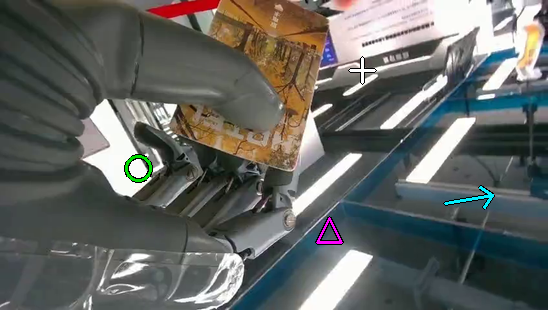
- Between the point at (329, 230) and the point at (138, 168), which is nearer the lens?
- the point at (329, 230)
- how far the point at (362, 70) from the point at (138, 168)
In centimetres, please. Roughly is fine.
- about 653cm
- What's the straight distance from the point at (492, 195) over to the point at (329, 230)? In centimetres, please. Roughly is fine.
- about 121cm
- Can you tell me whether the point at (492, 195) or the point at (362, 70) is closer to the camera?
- the point at (492, 195)
